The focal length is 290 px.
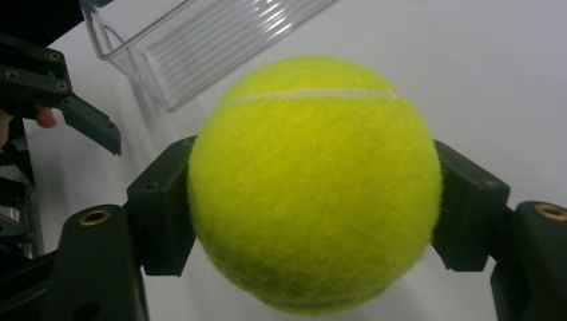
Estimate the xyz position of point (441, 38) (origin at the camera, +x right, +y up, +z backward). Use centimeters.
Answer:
(11.6, 9.0, -21.0)

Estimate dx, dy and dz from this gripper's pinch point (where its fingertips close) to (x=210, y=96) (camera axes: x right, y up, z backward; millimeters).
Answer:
(-71, 64, -140)

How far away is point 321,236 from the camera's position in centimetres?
5.9

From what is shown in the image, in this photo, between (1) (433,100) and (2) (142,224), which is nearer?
(2) (142,224)

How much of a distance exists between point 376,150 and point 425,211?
21 millimetres

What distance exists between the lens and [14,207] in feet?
4.004

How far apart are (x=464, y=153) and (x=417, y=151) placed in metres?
0.136

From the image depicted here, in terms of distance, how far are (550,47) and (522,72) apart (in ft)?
0.081

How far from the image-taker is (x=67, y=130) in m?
0.288

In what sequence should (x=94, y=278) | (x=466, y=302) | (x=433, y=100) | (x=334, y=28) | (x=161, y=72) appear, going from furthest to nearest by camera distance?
1. (x=161, y=72)
2. (x=334, y=28)
3. (x=433, y=100)
4. (x=466, y=302)
5. (x=94, y=278)

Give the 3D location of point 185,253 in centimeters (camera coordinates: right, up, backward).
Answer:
(-2.7, -2.6, -8.2)

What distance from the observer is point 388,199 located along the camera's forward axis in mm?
62

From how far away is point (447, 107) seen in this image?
189mm

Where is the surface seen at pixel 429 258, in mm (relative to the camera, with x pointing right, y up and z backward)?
(81, -54, -159)

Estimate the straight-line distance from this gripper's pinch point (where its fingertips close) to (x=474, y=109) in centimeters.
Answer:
14.0

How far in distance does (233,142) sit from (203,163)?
1.0cm

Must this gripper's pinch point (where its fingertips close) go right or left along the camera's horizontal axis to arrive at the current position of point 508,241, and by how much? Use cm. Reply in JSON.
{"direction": "right", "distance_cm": 4.5}

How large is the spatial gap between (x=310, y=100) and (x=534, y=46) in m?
0.212

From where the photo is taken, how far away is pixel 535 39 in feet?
0.623

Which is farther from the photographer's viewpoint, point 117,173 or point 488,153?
point 117,173

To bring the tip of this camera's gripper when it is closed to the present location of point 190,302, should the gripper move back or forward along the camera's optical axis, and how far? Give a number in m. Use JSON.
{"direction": "forward", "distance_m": 0.075}

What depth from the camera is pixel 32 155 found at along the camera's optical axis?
0.289 m

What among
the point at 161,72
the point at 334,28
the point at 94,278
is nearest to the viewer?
the point at 94,278

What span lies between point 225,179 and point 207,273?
5.95 inches

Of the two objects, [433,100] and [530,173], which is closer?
[530,173]

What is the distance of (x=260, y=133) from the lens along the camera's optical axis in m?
0.062

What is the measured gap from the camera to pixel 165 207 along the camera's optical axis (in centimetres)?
7.1
